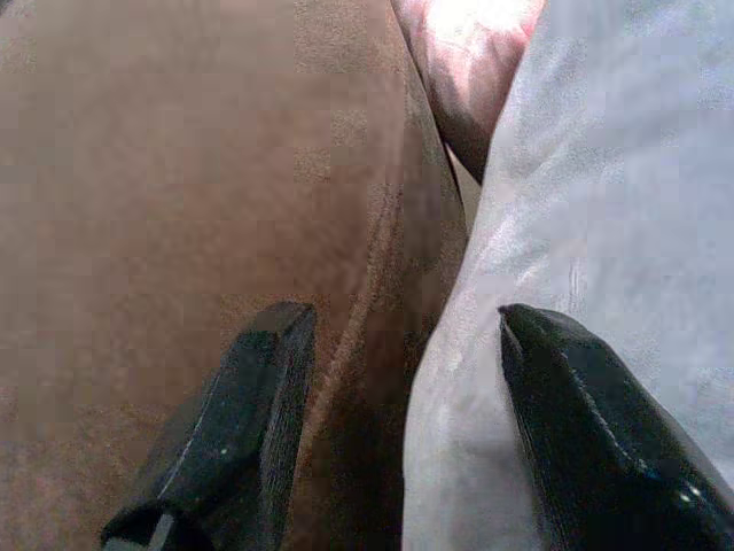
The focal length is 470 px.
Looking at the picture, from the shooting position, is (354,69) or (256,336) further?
(354,69)

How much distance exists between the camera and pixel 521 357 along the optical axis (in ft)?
0.309

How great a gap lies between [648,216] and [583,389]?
5.6cm

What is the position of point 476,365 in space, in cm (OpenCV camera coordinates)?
(2.6, 2.2, 11.6)

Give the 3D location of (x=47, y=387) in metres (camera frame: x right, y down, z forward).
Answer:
(-0.100, 0.034, 0.144)

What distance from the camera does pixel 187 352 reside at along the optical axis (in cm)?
14.6

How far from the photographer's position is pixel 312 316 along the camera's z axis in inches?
4.61

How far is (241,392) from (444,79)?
8.92 inches

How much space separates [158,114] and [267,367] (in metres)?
0.166

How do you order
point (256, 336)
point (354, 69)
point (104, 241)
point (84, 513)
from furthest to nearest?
point (354, 69) > point (104, 241) > point (84, 513) > point (256, 336)

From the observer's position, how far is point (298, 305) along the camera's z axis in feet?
0.344

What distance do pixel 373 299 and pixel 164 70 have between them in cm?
14.4

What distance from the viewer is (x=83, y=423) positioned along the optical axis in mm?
139

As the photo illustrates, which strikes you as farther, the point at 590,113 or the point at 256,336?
the point at 590,113

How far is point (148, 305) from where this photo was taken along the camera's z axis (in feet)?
0.499

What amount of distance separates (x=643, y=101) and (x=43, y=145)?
0.230m

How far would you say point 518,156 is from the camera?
0.167 m

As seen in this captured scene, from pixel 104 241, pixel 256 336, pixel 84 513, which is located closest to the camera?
pixel 256 336

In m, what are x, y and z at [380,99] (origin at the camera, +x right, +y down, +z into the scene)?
(0.003, -0.079, 0.209)

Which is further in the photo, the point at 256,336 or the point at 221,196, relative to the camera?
the point at 221,196

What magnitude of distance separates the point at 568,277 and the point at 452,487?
0.056 metres

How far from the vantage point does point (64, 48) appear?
235 millimetres

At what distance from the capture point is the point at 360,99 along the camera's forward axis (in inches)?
8.07
